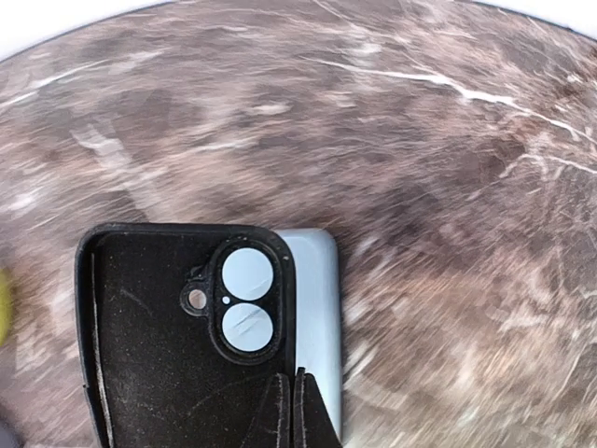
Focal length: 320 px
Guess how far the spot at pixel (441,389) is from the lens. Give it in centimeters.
About 18.5 centimeters
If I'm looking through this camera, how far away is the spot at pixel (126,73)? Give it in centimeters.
About 27.2 centimeters
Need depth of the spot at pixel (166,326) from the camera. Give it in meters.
About 0.097 meters
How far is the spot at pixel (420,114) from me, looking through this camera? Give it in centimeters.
About 23.5 centimeters
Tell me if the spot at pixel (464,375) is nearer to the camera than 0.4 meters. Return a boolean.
True
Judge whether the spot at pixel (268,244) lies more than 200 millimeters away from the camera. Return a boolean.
False
